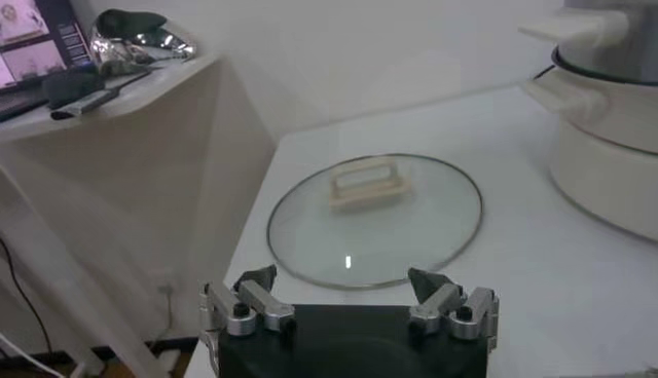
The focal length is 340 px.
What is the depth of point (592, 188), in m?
0.333
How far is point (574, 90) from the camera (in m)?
0.304
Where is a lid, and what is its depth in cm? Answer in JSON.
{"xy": [380, 217], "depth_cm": 43.5}
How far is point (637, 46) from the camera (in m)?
0.250
